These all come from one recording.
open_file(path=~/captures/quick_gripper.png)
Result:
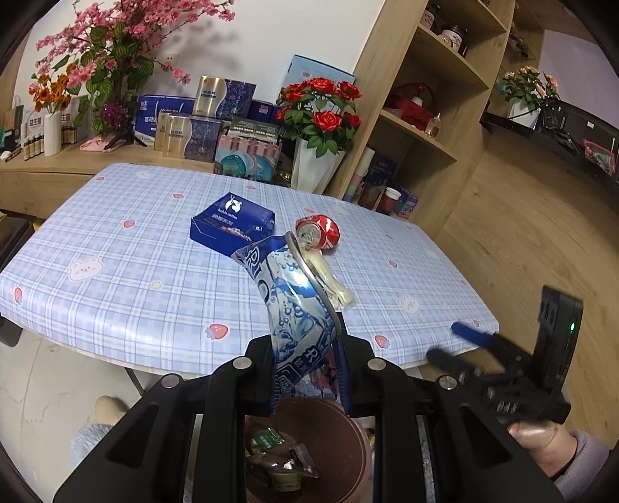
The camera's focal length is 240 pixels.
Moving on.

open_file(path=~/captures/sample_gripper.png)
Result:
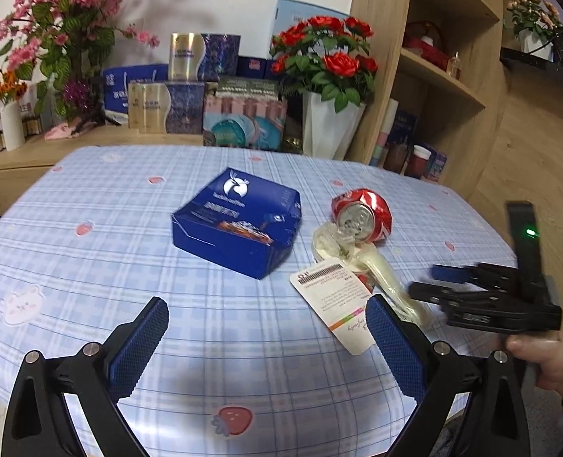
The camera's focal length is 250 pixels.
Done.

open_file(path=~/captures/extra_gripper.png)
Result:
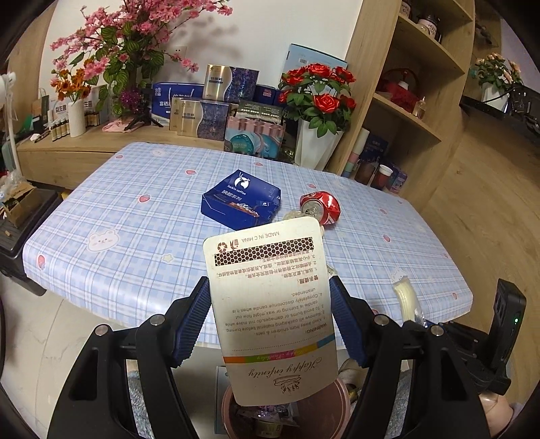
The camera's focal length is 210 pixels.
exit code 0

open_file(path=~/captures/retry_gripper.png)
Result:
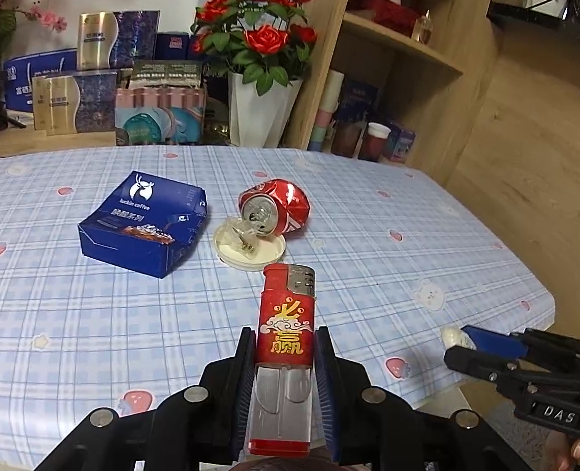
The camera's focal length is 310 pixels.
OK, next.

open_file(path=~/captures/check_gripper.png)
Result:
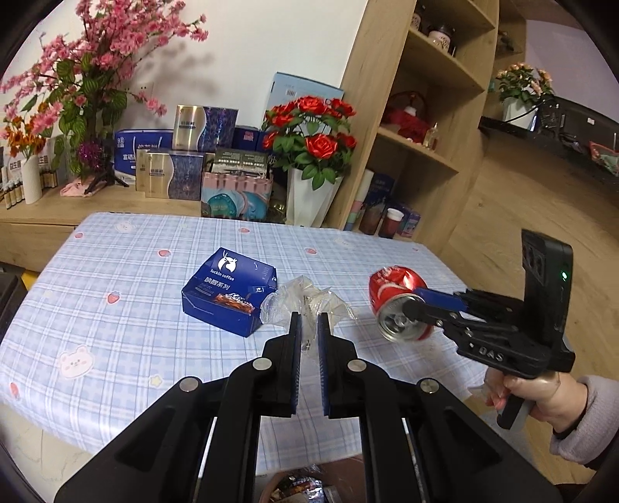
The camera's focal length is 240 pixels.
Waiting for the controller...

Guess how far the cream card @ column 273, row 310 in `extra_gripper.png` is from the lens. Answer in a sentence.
Looking through the camera, the cream card @ column 273, row 310 in `extra_gripper.png` is about 0.10 m away.
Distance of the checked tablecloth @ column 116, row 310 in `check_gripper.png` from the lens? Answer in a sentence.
The z-distance from the camera to the checked tablecloth @ column 116, row 310 in `check_gripper.png` is 0.28 m.
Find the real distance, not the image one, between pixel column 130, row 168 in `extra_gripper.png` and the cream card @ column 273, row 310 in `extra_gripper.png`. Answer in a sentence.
Measured point to point, pixel column 130, row 168 in `extra_gripper.png` and the cream card @ column 273, row 310 in `extra_gripper.png` are 0.57 m apart.
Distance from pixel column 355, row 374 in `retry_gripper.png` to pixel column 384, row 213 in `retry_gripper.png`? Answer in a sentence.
Pixel column 355, row 374 in `retry_gripper.png` lies at a distance from pixel column 384, row 213 in `retry_gripper.png` of about 0.53 m.
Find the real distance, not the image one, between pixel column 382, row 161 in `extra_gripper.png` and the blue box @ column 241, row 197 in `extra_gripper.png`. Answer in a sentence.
Taking depth into account, pixel column 382, row 161 in `extra_gripper.png` and the blue box @ column 241, row 197 in `extra_gripper.png` are 0.89 m apart.
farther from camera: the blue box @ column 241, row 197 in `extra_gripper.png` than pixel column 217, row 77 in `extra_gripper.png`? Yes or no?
No.
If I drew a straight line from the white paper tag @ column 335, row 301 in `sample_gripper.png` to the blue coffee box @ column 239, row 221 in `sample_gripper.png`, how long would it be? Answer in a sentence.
The vector from the white paper tag @ column 335, row 301 in `sample_gripper.png` to the blue coffee box @ column 239, row 221 in `sample_gripper.png` has a length of 0.15 m.
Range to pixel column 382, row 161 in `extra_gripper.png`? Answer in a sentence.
The image puts pixel column 382, row 161 in `extra_gripper.png` at a depth of 0.96 m.
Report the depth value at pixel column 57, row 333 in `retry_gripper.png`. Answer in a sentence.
Measured from the camera, pixel column 57, row 333 in `retry_gripper.png` is 0.23 m away.
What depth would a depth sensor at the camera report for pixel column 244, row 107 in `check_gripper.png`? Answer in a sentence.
The z-distance from the camera to pixel column 244, row 107 in `check_gripper.png` is 0.78 m.
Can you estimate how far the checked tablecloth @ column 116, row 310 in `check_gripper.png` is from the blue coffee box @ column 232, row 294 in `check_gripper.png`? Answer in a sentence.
A string stretched from the blue coffee box @ column 232, row 294 in `check_gripper.png` to the checked tablecloth @ column 116, row 310 in `check_gripper.png` would measure 0.21 m.
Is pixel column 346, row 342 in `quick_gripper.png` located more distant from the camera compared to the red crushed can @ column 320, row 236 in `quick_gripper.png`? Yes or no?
No.
